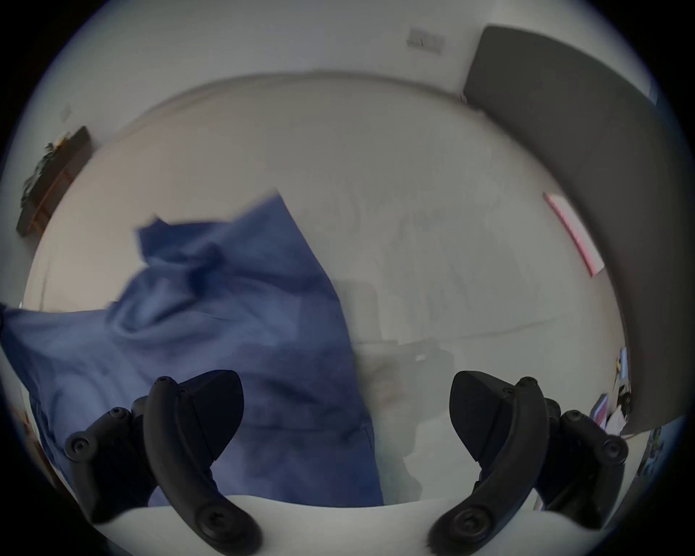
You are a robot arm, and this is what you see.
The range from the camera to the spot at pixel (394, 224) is 0.184 metres.
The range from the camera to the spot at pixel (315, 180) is 0.205 metres.
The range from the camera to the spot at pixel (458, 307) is 0.152 metres.
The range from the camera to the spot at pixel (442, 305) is 0.151 metres.
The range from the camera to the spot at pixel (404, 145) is 0.265 metres.
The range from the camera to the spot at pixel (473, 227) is 0.197 metres.
